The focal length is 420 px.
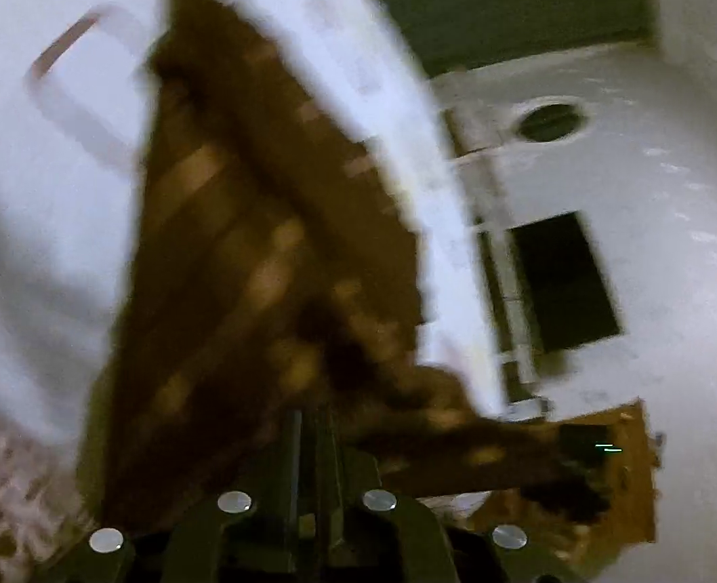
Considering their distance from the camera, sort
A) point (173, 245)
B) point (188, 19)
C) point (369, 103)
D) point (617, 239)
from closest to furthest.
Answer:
point (173, 245) < point (188, 19) < point (369, 103) < point (617, 239)

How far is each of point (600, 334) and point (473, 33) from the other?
2439 millimetres

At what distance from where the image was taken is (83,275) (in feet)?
0.455

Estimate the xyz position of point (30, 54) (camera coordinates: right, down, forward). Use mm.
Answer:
(-144, -113, 121)

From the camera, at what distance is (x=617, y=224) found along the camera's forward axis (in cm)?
230.3

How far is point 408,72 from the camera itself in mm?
1630

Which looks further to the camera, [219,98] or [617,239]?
[617,239]

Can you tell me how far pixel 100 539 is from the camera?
55 millimetres

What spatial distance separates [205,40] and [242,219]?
0.148m

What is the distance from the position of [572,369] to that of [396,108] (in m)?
1.811

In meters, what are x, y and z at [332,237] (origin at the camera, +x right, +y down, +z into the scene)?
(-0.021, -0.045, 0.344)

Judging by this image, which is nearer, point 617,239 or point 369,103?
point 369,103

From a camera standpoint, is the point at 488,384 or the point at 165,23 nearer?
the point at 165,23

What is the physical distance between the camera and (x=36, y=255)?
119 millimetres

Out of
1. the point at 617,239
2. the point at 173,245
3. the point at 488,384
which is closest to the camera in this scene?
the point at 173,245

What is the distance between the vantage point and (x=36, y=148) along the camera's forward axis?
0.123m

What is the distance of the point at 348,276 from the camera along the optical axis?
34.9cm

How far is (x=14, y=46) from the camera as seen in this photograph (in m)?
0.111

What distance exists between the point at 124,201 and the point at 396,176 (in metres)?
0.599

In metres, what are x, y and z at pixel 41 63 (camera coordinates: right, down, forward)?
(-0.141, -0.110, 0.127)

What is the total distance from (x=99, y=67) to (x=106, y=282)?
0.121 m

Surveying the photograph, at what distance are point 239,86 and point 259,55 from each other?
7.8cm

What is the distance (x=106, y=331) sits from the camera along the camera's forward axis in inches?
5.62
